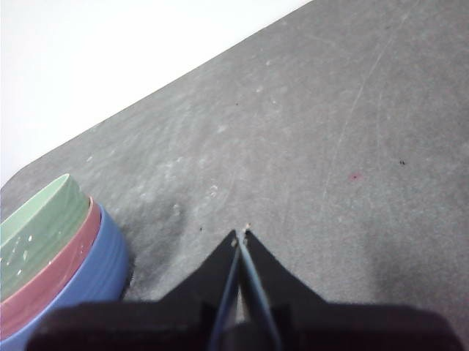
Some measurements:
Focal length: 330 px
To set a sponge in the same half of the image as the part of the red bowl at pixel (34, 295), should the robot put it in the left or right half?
left
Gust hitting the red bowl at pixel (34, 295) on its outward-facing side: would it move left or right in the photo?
right
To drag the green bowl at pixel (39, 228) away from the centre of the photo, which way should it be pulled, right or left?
left
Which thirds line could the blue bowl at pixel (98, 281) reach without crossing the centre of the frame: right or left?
left
